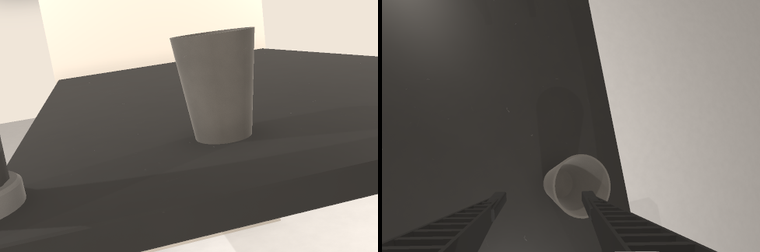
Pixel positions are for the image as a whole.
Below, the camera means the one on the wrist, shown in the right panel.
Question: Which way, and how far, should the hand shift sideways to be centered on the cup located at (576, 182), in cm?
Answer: Right 5 cm.

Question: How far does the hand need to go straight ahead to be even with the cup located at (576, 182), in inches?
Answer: 8 in.

